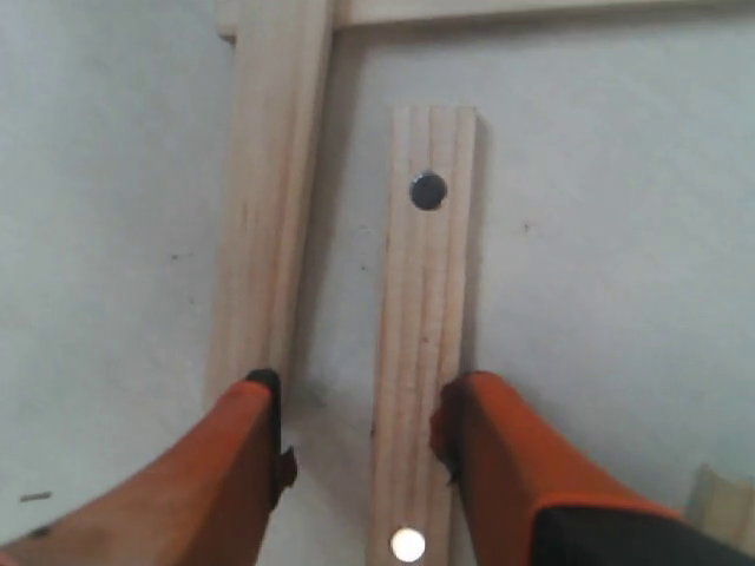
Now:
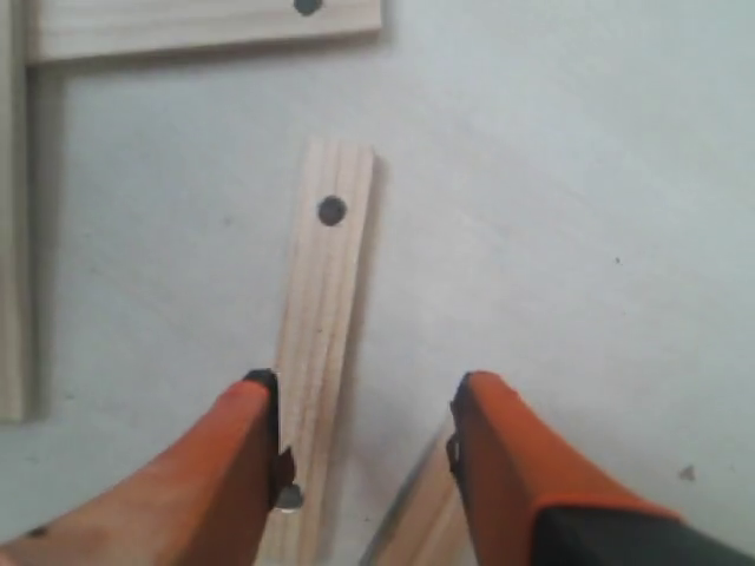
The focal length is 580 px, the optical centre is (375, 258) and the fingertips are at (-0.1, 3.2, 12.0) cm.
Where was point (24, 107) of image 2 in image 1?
[325, 75]
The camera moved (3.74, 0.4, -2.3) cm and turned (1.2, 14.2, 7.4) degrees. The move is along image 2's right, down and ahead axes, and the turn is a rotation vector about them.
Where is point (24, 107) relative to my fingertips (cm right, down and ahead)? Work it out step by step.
Same point in image 1: (325, 75)
Lens distortion: small
Corrected for the turn = (325, 75) rotated by (-1.2, -14.2, -7.4) degrees = (151, 96)
Shift in x = 151 - 24 = 127 px
Pixels from centre = 151 - 375 = -224 px
Depth = (focal length * move right - pixels from centre * move ahead) / shift = (580 * 3.74 - (-224) * (-2.3)) / 127 = (2169.2 - 515.2) / 127 = 1654 / 127 = 13.0 cm
Right of the camera = (x - centre x) * depth / focal length = (24 - 375) * 13.0 / 580 = -7.9 cm
Down from the camera = (y - centre y) * depth / focal length = (107 - 258) * 13.0 / 580 = -3.4 cm
Offset = (right, down, depth) - fingertips = (-7.9, -3.4, 13.0) - (-0.1, 3.2, 12.0) = (-7.8, -6.6, 1.0) cm
If I closed now, would that point be between the fingertips? no
